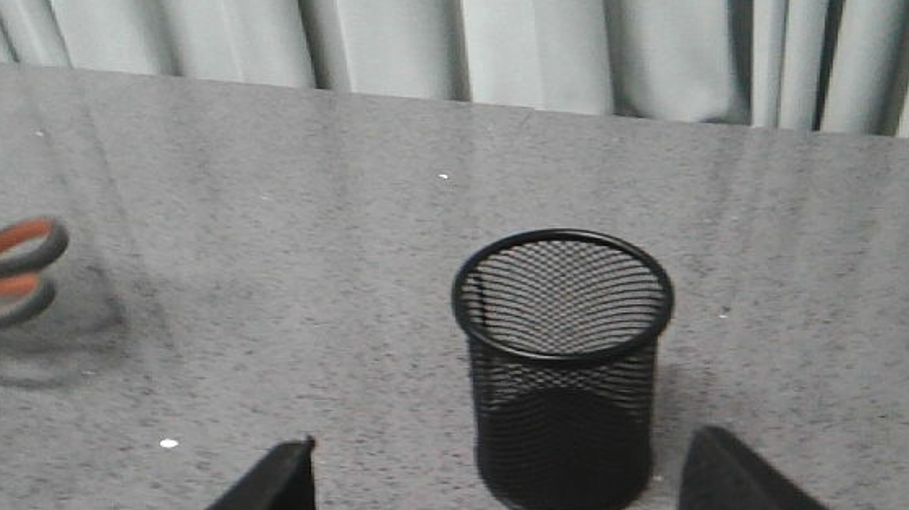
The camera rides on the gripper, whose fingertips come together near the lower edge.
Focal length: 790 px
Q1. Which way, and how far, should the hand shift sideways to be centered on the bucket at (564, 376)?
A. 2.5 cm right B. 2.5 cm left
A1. A.

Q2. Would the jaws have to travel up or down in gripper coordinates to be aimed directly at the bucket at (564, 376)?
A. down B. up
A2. A.

